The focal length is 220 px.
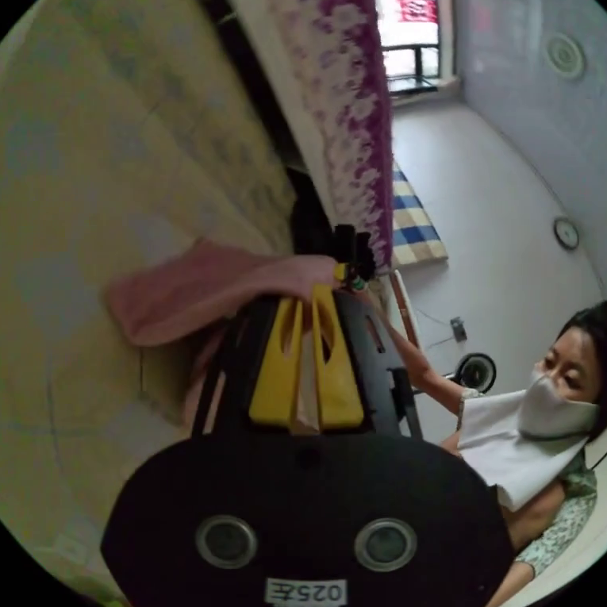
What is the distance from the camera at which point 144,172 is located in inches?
9.60

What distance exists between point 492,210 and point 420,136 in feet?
4.987

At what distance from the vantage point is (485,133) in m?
1.948

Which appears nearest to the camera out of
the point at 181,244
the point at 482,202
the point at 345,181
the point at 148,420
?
the point at 148,420

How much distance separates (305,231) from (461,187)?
224.9 centimetres

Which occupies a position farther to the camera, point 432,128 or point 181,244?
point 432,128

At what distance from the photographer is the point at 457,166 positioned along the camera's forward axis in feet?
6.597

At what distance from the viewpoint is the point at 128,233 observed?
0.713 feet

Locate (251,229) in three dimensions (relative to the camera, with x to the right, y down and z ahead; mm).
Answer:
(-149, -204, 593)

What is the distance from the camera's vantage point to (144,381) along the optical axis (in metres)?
0.205

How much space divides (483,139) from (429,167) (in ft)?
4.055

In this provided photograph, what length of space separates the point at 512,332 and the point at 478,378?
996 millimetres

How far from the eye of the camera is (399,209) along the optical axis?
1988 millimetres

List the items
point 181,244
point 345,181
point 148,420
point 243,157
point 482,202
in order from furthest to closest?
1. point 482,202
2. point 345,181
3. point 243,157
4. point 181,244
5. point 148,420

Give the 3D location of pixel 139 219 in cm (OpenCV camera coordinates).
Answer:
(-21.9, -10.5, 23.5)

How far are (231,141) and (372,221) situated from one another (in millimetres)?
926

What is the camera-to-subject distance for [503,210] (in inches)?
67.41

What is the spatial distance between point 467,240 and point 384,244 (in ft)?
3.638

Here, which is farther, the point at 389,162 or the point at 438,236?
the point at 438,236

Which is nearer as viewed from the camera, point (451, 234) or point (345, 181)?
point (345, 181)

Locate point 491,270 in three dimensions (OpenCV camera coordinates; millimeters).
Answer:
(1809, -277, 1653)

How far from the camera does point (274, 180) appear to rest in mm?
827

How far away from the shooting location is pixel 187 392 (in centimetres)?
25.6
